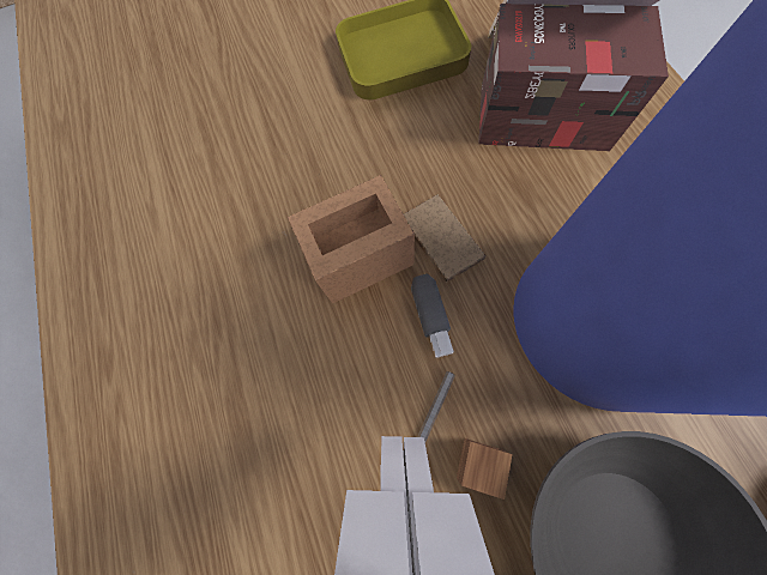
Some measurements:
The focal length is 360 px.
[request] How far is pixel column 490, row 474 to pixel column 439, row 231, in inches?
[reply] 6
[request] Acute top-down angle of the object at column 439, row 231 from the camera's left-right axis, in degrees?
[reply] 59
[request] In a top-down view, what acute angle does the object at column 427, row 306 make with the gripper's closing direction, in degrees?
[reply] 74
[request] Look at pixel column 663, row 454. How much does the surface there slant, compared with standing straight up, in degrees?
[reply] 31
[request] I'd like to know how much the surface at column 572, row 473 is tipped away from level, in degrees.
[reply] 44
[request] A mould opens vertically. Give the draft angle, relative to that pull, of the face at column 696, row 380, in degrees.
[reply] 0
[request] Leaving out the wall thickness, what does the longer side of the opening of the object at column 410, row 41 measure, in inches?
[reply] 4
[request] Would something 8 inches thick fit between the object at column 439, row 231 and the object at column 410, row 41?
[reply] no
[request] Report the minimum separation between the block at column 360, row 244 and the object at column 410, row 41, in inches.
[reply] 4
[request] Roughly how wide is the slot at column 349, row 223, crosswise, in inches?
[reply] 1
